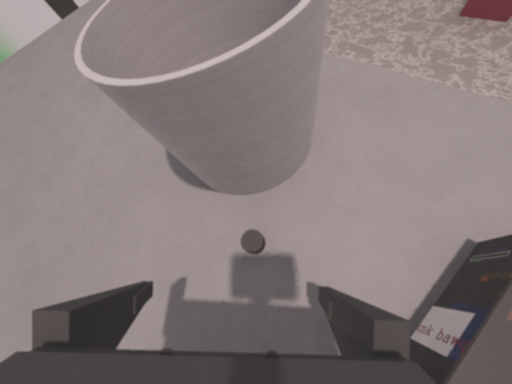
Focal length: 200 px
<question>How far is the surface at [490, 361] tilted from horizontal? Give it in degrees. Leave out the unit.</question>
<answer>0</answer>
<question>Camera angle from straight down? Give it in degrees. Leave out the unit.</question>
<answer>28</answer>
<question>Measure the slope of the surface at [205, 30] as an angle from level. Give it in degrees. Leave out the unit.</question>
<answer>88</answer>
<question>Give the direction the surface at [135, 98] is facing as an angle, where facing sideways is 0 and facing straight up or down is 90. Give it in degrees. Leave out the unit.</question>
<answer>1</answer>
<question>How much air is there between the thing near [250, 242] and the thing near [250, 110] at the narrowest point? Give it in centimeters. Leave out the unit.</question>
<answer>3.9</answer>
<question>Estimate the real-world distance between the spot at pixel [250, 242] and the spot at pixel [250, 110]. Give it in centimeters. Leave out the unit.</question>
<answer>11.1</answer>
